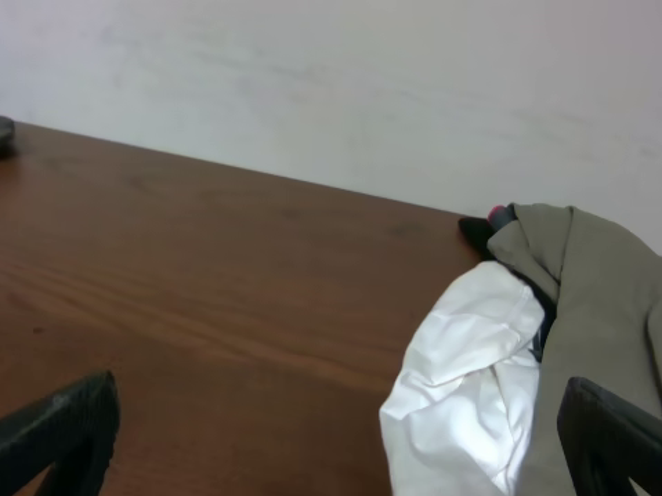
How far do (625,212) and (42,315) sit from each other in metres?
0.645

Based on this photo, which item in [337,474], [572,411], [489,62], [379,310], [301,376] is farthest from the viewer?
[489,62]

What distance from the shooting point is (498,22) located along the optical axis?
492 mm

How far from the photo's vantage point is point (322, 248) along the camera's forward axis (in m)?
0.482

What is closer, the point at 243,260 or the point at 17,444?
the point at 17,444

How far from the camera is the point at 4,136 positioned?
552 millimetres

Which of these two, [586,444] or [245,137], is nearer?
[586,444]

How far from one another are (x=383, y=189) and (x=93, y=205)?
35.5 centimetres

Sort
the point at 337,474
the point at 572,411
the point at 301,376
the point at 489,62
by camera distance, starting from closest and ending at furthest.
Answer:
the point at 572,411 < the point at 337,474 < the point at 301,376 < the point at 489,62

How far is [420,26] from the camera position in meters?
0.509

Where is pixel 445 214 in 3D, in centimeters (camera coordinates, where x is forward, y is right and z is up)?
(59.5, 15.3, 4.4)

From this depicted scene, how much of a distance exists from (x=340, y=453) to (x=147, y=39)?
1.811ft

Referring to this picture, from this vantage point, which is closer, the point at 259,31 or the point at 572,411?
the point at 572,411

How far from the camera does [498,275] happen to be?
1.408 ft

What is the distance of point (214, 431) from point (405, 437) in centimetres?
11.9

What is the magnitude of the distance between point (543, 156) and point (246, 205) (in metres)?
0.372

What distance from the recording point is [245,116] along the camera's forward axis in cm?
60.1

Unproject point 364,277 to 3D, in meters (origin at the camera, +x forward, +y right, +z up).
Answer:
(0.445, 0.033, -0.029)

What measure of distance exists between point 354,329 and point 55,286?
0.247 meters

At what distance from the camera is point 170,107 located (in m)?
0.615

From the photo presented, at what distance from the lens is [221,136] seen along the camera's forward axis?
621mm

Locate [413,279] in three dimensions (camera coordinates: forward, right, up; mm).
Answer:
(452, 84, -32)

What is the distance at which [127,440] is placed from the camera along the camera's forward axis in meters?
0.264
